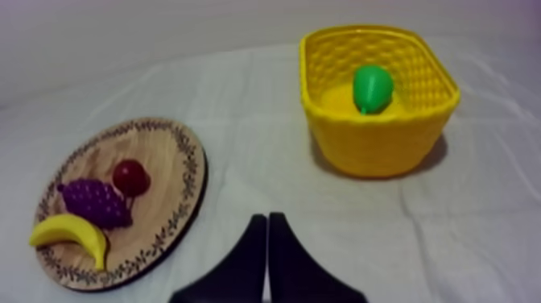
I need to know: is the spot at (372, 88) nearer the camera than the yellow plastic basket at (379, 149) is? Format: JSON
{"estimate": false}

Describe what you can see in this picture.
Toy fruit lies on a round wooden plate with a patterned rim, and a yellow basket nearby holds a green object, with dark gripper fingers in front.

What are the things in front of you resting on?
A white cloth-like surface

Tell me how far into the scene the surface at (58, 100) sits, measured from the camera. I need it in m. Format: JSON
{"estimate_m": 0.676}

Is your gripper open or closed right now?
Your gripper looks closed, with its two dark fingers together.

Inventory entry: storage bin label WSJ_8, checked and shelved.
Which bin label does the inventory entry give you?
WSJ_8

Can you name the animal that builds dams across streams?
The beaver

